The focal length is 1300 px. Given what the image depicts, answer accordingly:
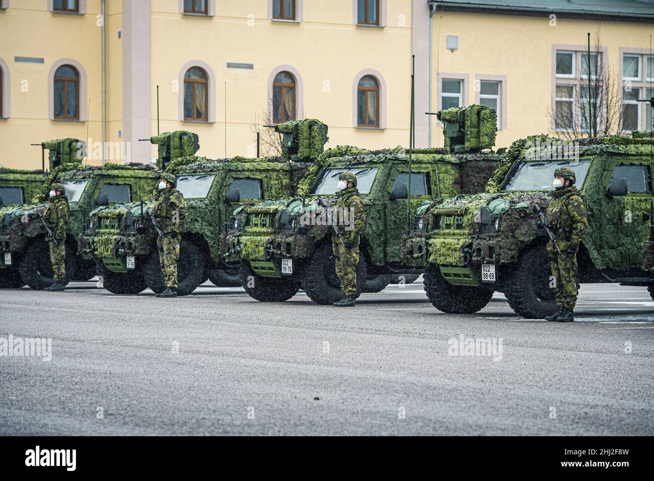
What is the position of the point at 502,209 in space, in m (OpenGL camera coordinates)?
(2.09, 0.37, -15.46)

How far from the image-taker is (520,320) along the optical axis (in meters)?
15.5

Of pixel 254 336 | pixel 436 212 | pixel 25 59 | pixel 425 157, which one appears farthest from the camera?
pixel 25 59

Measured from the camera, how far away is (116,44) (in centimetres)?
3709

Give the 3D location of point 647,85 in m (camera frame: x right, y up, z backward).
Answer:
(10.39, 5.04, -42.12)

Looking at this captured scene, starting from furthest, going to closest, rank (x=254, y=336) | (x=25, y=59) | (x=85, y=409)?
(x=25, y=59)
(x=254, y=336)
(x=85, y=409)

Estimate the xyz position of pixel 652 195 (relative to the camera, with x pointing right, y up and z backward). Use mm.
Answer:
(4202, 574, -16750)

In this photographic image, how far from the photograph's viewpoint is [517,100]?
41.1m

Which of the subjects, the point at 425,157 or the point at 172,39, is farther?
the point at 172,39

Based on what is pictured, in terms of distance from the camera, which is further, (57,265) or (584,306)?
(57,265)

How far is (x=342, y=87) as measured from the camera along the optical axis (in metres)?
39.3

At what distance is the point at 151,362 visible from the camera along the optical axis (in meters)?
10.8

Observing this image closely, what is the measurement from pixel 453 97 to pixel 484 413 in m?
33.2

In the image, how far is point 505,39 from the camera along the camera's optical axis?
40.8 metres

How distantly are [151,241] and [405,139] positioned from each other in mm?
20845

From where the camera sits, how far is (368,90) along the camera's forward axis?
39781 mm

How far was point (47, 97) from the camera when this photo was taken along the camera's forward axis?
3716 cm

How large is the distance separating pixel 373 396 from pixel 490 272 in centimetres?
693

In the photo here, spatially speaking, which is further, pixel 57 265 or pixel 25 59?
pixel 25 59

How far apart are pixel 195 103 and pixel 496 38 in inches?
385

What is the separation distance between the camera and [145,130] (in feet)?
121

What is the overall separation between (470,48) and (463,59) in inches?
16.0

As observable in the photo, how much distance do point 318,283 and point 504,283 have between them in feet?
12.4
